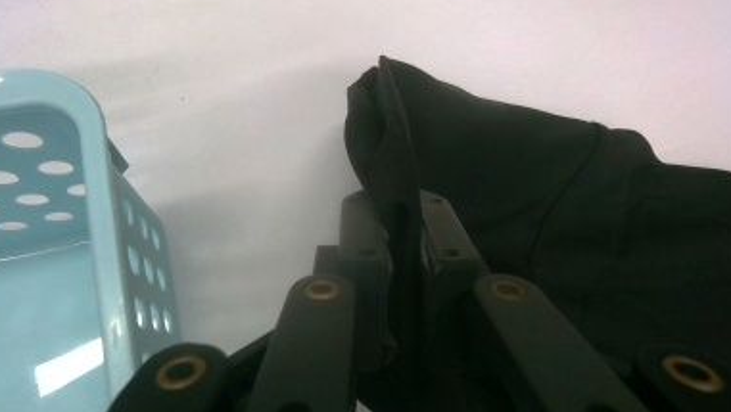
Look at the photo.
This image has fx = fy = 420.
### depth from camera for the cloth at pixel (538, 179)
[A] 205 millimetres
[B] 1720 millimetres
[C] 417 millimetres
[D] 847 millimetres
A

### Checking: how far is point (421, 271) from my camera right now?
[A] 87 millimetres
[B] 45 millimetres
A

### Check whether the distance from the camera to point (236, 60) exceeds 500 millimetres.
[A] Yes
[B] No
B

### From this vantage point, how far off is point (350, 68)?
[A] 106 millimetres
[B] 213 millimetres
B

